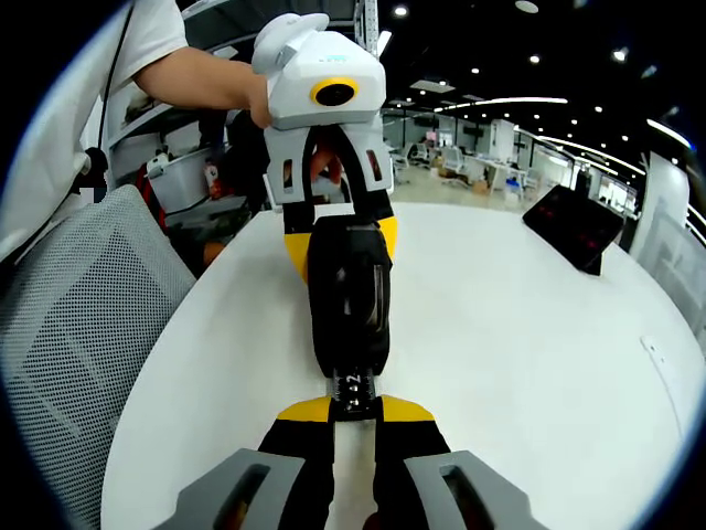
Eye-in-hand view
whats closer to the camera pixel (x=551, y=247) or the blade seen at (x=352, y=388)
Reply in plain English. Between pixel (x=551, y=247) and the blade seen at (x=352, y=388), the one closer to the camera is the blade seen at (x=352, y=388).
whats closer to the camera pixel (x=273, y=338) or pixel (x=259, y=300)
Reply in plain English. Between pixel (x=273, y=338) and pixel (x=259, y=300), the one closer to the camera is pixel (x=273, y=338).
whats closer to the camera pixel (x=252, y=346) or pixel (x=220, y=437)
Reply in plain English. Between pixel (x=252, y=346) and pixel (x=220, y=437), the one closer to the camera is pixel (x=220, y=437).
whats closer to the camera pixel (x=515, y=359) or pixel (x=495, y=396)
Reply in plain English. Between pixel (x=515, y=359) and pixel (x=495, y=396), the one closer to the camera is pixel (x=495, y=396).
How far would I have to move to get from the blade seen at (x=352, y=388) to pixel (x=220, y=437) in a straight line in centimeters? A rough figure will do. Reply in plain English. The actual distance between the blade seen at (x=352, y=388) and pixel (x=220, y=437) is close to 9 centimetres.
